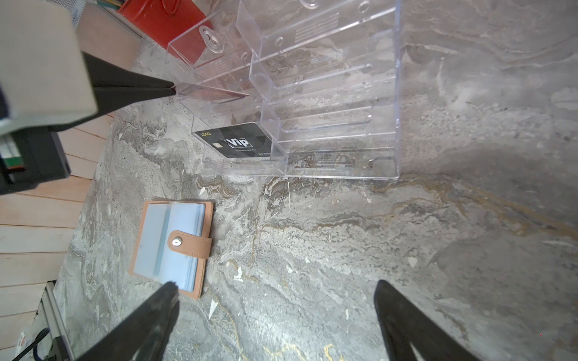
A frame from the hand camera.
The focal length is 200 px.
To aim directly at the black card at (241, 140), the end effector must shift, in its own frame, up.
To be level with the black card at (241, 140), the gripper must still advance 13.6 centimeters.
